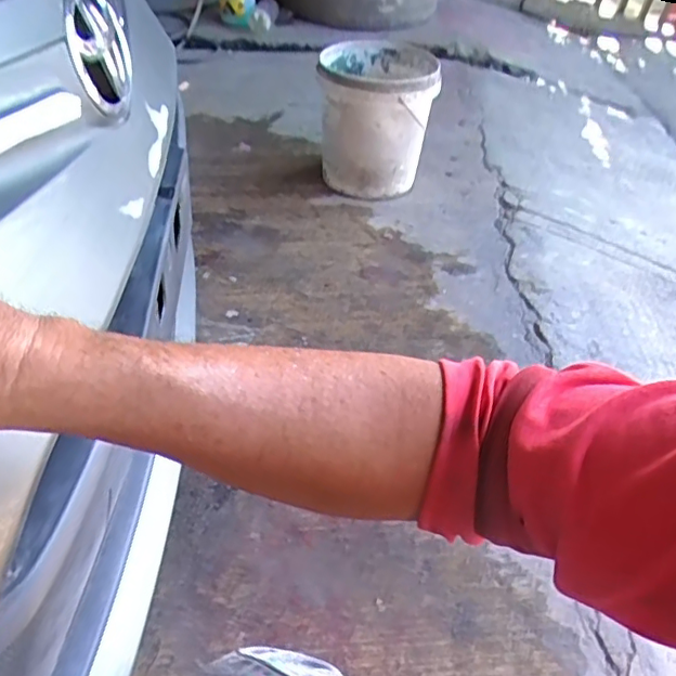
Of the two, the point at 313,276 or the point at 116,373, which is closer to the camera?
the point at 116,373

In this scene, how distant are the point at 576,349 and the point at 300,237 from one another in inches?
25.97

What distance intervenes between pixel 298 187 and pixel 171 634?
44.22 inches

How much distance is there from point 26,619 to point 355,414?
0.250 metres

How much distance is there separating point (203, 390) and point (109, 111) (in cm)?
35.4

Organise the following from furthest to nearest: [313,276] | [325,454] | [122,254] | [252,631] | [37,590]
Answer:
[313,276] → [252,631] → [122,254] → [37,590] → [325,454]

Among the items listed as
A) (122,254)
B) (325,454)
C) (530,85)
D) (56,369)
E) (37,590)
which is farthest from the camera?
(530,85)

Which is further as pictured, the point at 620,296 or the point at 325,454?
the point at 620,296

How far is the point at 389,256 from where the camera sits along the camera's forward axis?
1419 millimetres

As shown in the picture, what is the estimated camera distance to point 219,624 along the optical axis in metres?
0.829

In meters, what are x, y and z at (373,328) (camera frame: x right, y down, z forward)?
(0.072, -0.019, 1.267)

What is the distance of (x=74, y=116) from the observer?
456 millimetres

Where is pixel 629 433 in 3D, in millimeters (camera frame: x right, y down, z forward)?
(124, 41, 265)

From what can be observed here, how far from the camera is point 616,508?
26.1cm

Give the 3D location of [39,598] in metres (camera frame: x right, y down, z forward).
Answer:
(-0.185, 0.162, 0.387)

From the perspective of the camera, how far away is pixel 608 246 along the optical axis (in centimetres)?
164.1

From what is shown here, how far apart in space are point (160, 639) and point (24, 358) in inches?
27.84

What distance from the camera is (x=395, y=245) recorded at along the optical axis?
145.0 cm

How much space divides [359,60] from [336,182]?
0.994 feet

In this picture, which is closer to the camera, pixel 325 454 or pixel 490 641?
pixel 325 454

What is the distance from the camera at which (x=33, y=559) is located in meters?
0.388

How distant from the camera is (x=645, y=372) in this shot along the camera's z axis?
4.296 feet

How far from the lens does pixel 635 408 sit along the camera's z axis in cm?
27.5
